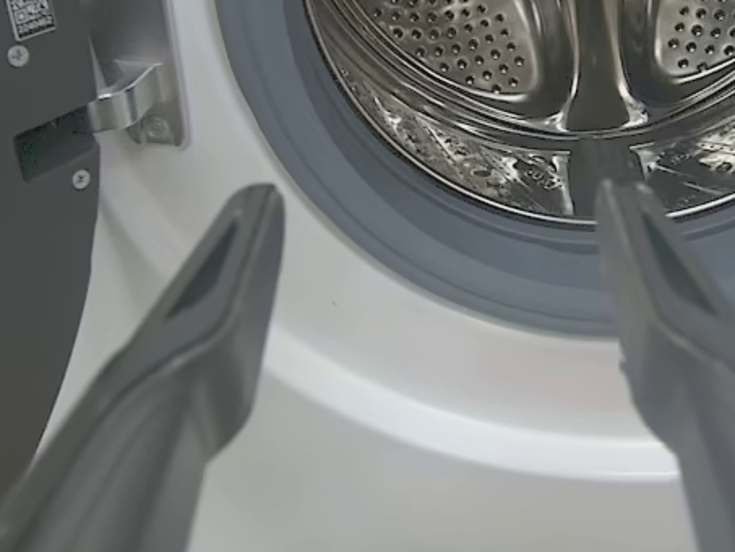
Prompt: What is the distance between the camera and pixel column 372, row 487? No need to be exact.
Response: 19 in

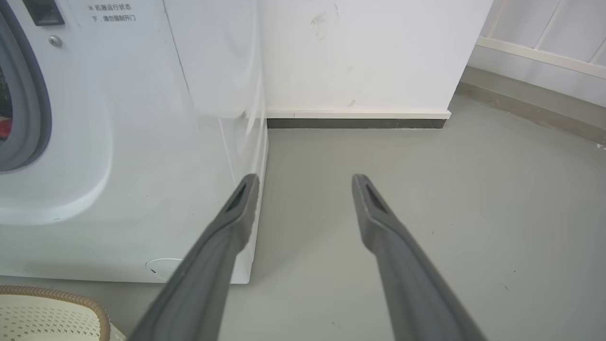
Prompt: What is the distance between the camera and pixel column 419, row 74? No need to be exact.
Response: 30 in

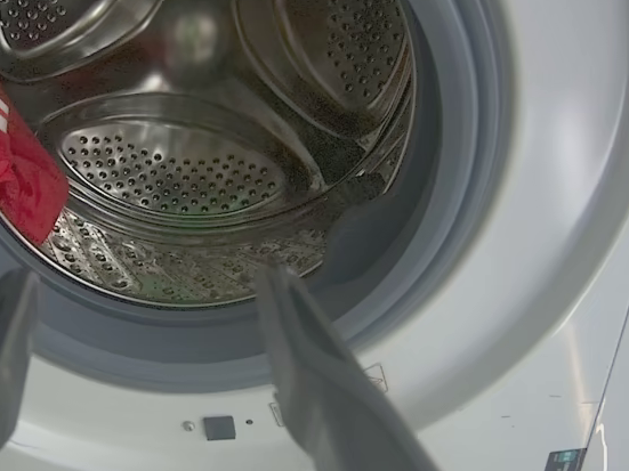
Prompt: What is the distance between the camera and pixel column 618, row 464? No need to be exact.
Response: 18 in

